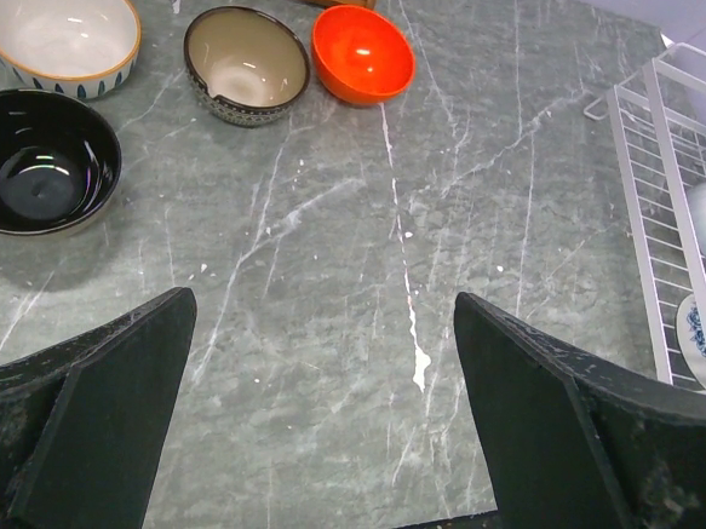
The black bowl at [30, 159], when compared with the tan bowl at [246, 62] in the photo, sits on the left.
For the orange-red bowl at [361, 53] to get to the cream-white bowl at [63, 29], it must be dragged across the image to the left.
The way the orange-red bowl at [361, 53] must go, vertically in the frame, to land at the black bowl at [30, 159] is down.
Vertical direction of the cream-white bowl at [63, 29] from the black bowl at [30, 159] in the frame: up
